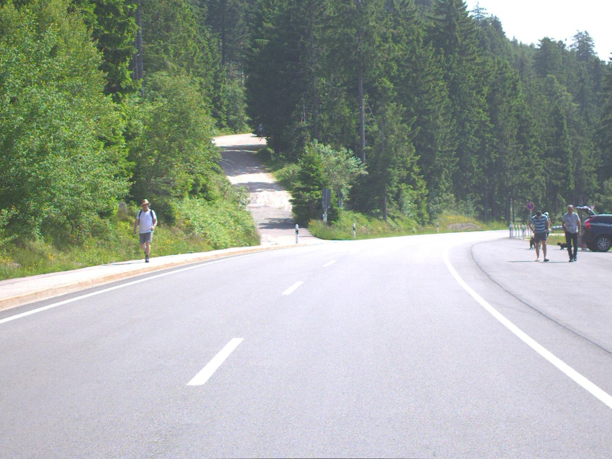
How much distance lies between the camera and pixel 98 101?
35169 millimetres

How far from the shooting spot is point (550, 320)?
18.4 m

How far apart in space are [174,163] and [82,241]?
52.2 feet

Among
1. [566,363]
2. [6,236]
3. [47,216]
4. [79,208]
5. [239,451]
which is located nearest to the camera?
[239,451]

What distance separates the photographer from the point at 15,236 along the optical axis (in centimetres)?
3232

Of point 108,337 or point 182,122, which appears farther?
point 182,122

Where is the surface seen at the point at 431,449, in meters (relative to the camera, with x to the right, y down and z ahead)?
(0.81, 1.40, 8.42)

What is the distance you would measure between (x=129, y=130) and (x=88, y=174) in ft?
38.1

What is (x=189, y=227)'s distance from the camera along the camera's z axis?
55.1 m

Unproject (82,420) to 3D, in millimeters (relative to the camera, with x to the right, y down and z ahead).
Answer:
(-1603, 1357, 9391)

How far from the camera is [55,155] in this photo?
34.0 m

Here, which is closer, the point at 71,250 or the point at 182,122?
the point at 71,250

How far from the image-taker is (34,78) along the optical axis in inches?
1300

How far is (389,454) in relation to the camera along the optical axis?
8.25 meters

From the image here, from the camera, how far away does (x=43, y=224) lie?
34.9 m

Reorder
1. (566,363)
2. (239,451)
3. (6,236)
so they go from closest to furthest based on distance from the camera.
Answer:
(239,451) → (566,363) → (6,236)

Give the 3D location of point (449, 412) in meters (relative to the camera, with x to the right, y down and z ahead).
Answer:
(1.10, 1.39, 9.98)

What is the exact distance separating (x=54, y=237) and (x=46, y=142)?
4280 millimetres

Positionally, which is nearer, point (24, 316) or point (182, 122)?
point (24, 316)

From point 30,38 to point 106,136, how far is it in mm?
3844

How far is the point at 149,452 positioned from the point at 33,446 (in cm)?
80

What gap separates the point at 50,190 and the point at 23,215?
2.29 metres

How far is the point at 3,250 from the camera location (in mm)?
31427
